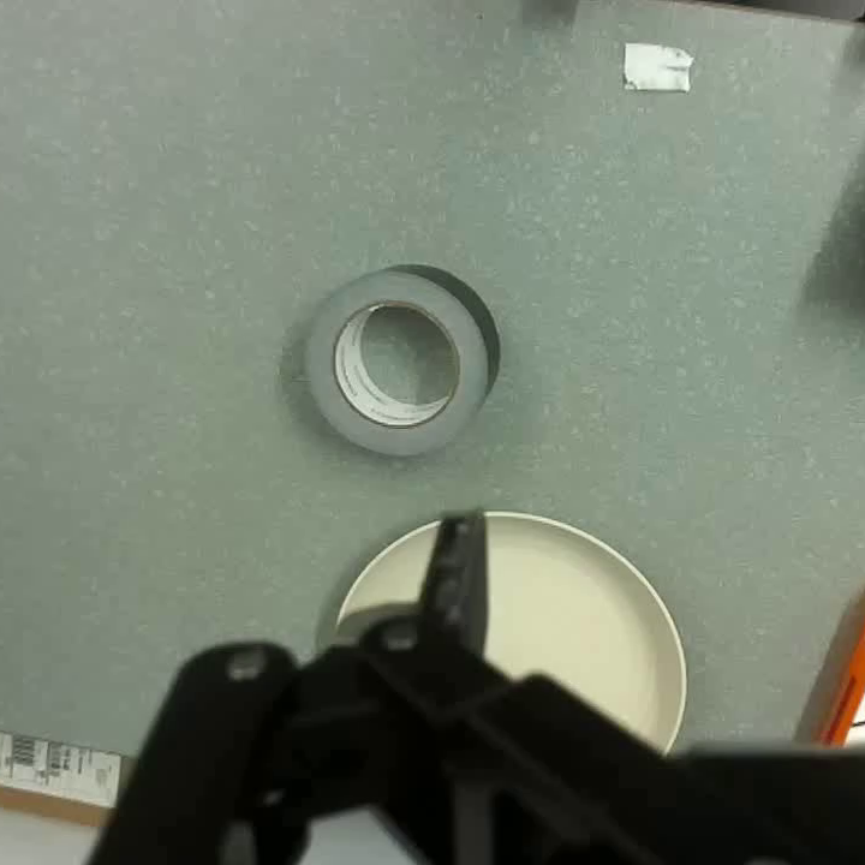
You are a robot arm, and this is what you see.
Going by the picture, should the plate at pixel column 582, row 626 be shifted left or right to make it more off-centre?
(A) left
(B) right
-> B
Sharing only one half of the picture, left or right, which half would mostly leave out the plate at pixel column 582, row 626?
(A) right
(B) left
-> B
